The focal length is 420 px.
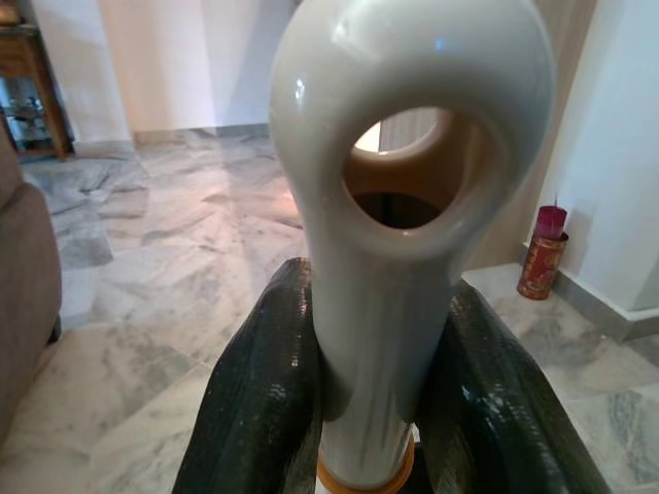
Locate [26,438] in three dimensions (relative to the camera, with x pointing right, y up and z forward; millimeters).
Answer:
(-665, -420, 901)

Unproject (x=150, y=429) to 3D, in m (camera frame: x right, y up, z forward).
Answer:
(-0.409, -0.412, 0.927)

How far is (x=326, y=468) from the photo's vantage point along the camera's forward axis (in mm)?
89

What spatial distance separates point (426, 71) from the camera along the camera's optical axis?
5.6cm

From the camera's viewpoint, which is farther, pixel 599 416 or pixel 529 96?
pixel 599 416

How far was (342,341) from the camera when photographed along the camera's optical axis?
6.3 cm

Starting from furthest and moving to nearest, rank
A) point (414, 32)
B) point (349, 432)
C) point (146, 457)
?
point (146, 457) → point (349, 432) → point (414, 32)

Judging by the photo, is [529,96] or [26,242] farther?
[26,242]

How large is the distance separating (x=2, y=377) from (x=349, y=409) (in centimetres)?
97.6

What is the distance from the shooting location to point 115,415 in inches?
37.53

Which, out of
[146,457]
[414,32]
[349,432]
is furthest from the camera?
[146,457]

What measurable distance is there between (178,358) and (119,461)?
0.285m

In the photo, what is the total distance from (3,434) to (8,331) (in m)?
0.194

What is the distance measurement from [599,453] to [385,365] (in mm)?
1111

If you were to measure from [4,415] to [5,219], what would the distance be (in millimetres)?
384

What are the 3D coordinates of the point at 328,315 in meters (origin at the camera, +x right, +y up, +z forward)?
(-0.001, -0.010, 0.061)

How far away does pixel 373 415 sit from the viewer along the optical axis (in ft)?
0.237

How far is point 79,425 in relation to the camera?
0.930m

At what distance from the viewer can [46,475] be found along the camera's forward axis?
84.2 centimetres

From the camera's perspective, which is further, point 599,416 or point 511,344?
point 599,416

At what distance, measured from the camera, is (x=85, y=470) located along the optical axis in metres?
0.852

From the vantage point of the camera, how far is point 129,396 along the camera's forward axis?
3.273ft

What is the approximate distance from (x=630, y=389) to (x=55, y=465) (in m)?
1.335
